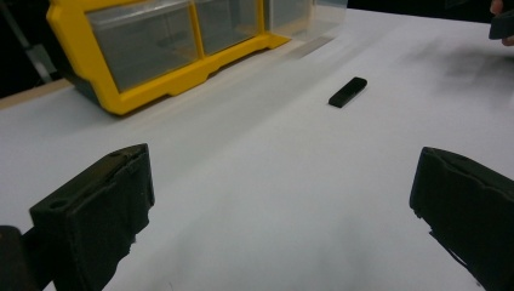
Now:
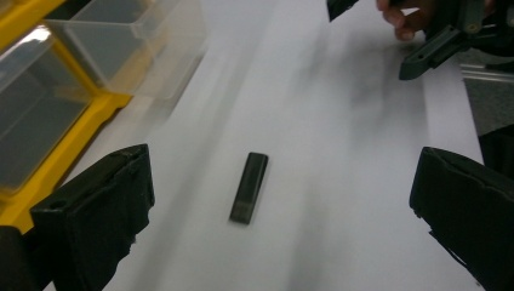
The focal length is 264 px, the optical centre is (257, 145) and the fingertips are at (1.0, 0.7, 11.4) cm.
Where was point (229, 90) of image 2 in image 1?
[347, 55]
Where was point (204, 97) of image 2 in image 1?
[327, 55]
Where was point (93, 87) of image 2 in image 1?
[262, 28]
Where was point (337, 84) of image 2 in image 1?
[437, 65]
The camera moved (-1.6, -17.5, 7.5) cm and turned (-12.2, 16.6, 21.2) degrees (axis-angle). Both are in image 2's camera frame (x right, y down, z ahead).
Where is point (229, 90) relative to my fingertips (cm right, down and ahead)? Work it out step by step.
Match in image 1: (347, 55)
Lens distortion: small
With the camera's turn undone = (347, 55) rotated by (12.2, -16.6, -21.2) degrees = (222, -23)
Shift in y = -23 - 90 = -113 px
Pixels from centre = -23 - 145 = -168 px
Depth = (focal length × move down - pixels from centre × move ahead) / shift = (264 × (-17.5) - (-168) × 7.5) / (-113) = (-4620 - (-1260)) / (-113) = -3360 / (-113) = 29.7 cm
Right of the camera = (x - centre x) × depth / focal length = (229 - 257) × 29.7 / 264 = -3.1 cm
Down from the camera = (y - centre y) × depth / focal length = (90 - 145) × 29.7 / 264 = -6.2 cm
Offset = (right, down, depth) - fingertips = (-3.1, -6.2, 29.7) - (1.0, 0.7, 11.4) = (-4.1, -6.9, 18.3) cm
Between the fingers? no
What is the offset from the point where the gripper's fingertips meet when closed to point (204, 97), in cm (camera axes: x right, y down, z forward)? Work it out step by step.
Match in image 1: (327, 55)
Lens distortion: small
With the camera's turn undone = (327, 55) rotated by (12.2, -16.6, -21.2) degrees = (202, -18)
Shift in y = -18 - 97 = -115 px
Pixels from centre = -18 - 145 = -163 px
Depth = (focal length × move down - pixels from centre × move ahead) / shift = (264 × (-17.5) - (-163) × 7.5) / (-115) = (-4620 - (-1222.5)) / (-115) = -3397.5 / (-115) = 29.5 cm
Right of the camera = (x - centre x) × depth / focal length = (204 - 257) × 29.5 / 264 = -5.9 cm
Down from the camera = (y - centre y) × depth / focal length = (97 - 145) × 29.5 / 264 = -5.4 cm
Offset = (right, down, depth) - fingertips = (-5.9, -5.4, 29.5) - (1.0, 0.7, 11.4) = (-6.9, -6.1, 18.1) cm
Between the fingers? no
